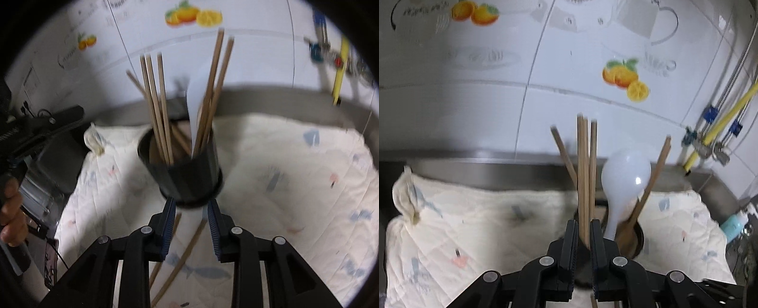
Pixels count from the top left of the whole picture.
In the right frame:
Between point 676,183 and the wooden spoon seen at 629,232, the one more in the foreground is the wooden spoon seen at 629,232.
In camera coordinates, the white plastic spoon seen at 624,178 has a depth of 25.4 cm.
As for point 446,95 and point 548,257, the farther away is point 446,95.
In camera coordinates, point 682,110 has a depth of 33.9 cm.
Going straight from the white plastic spoon seen at 624,178 to the wooden spoon seen at 629,232 covers 8.1 cm.
Point 606,290 sits 6.0 cm from the camera.
From where the picture was taken, point 481,147 is about 27.3 cm away.
